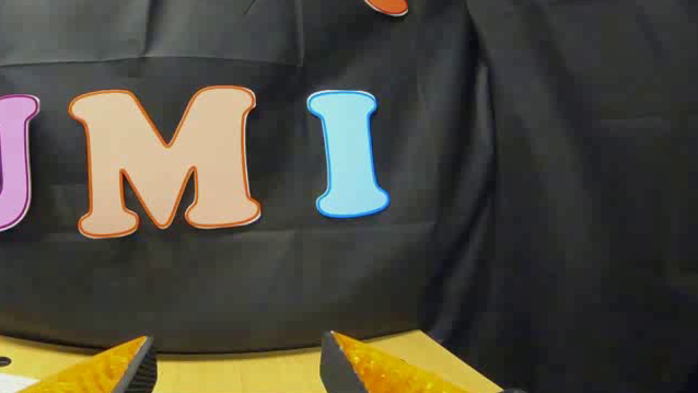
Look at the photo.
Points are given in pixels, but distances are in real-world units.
[request] what is distance between the point at [31, 230] and the point at [492, 194]
[reply] Best guess: 100.0 centimeters.
[request] Compute the depth of the point at [440, 327] in camera coordinates.
[reply] Somewhere near 84.0 centimeters.
[request] How far is the point at [217, 182] from me, looking through this camera?
[reply] It's about 55.7 centimeters away.
